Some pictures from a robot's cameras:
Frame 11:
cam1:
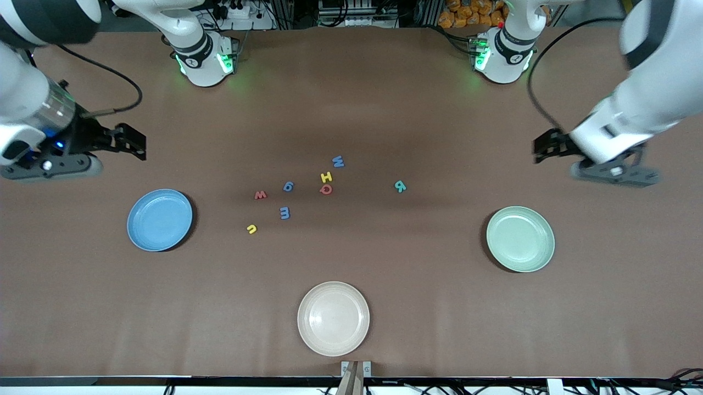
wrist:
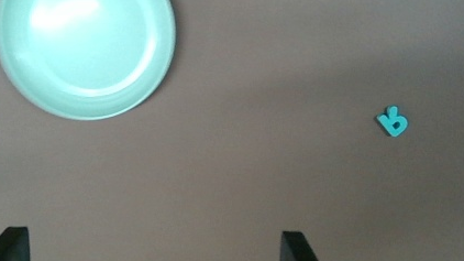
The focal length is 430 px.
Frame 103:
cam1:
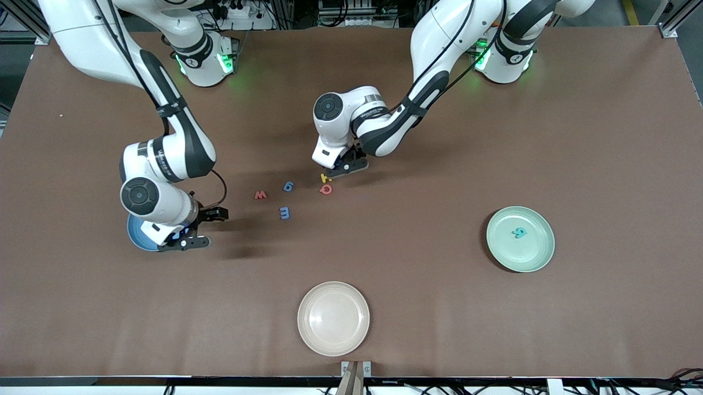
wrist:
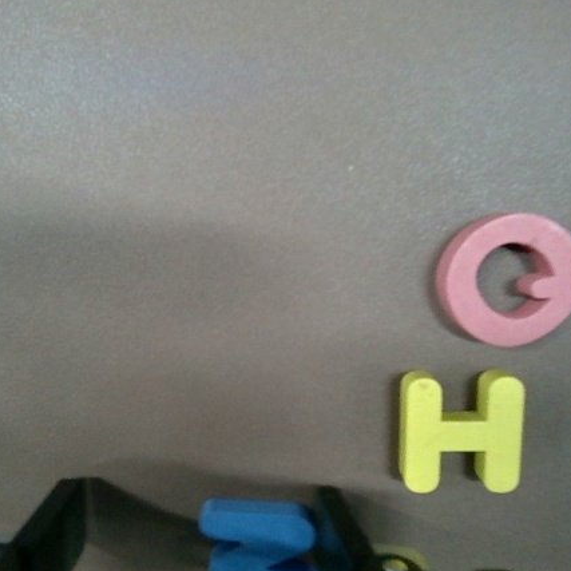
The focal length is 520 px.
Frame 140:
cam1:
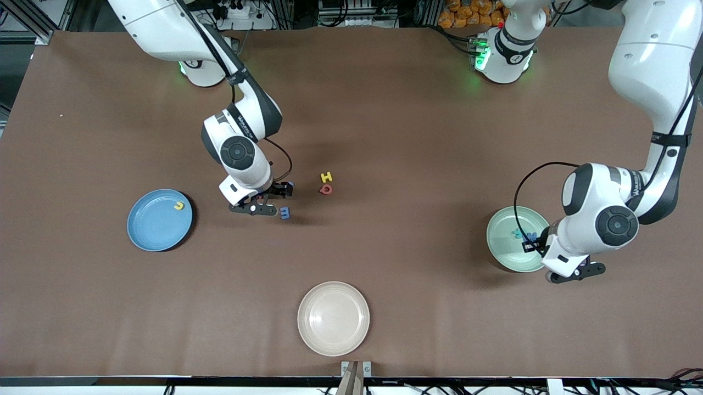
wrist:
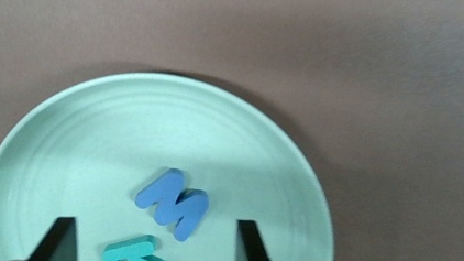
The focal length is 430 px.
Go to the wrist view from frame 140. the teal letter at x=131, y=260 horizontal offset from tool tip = Left by 0.02m.
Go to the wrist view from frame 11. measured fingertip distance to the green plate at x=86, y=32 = 0.37m.
